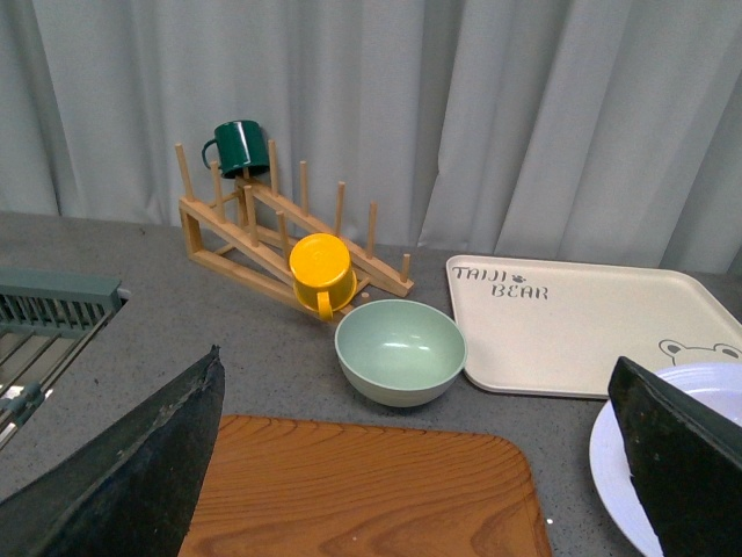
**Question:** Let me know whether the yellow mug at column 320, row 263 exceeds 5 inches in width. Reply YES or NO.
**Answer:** NO

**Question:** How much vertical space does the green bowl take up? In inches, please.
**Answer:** 2.2

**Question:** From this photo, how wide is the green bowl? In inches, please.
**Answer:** 5.2

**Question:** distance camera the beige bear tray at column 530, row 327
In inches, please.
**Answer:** 23.6

